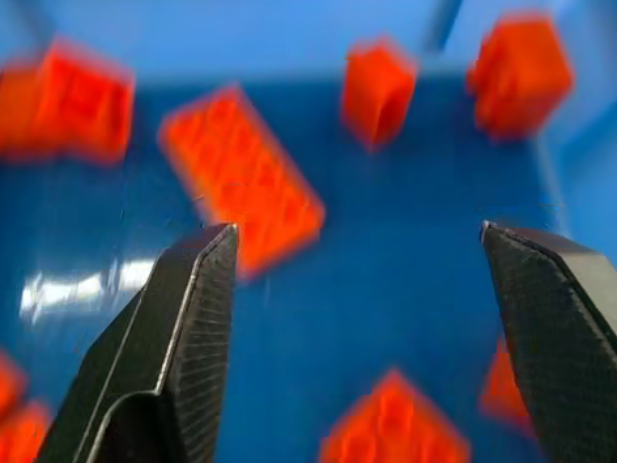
Range to point (97, 315), in centimeters? Answer in a sentence.
In this image, the depth of point (97, 315) is roughly 16.5 centimeters.

Between point (234, 145) and point (132, 267), how far is it, in centimeters? Answer in a sentence.
distance from point (132, 267) to point (234, 145) is roughly 5.4 centimeters

Is it the case that point (561, 376) lies farther from the camera than point (333, 334)? Write 1 for yes and 0 for no.
0

Estimate how far from the lens point (234, 145) is. Use centimeters. Answer in a sentence.
Point (234, 145) lies at roughly 17.5 centimeters from the camera.

Give the depth of point (216, 141) relative to the camera. Use centimeters. Answer in a sentence.
Point (216, 141) has a depth from the camera of 17.6 centimeters.

Could you estimate how far point (178, 166) is from the camera, in centimeters? Answer in a sentence.
In camera coordinates, point (178, 166) has a depth of 18.0 centimeters.

What's the depth to point (132, 267), in centimeters? Answer in a sentence.
The camera sees point (132, 267) at a depth of 17.0 centimeters.

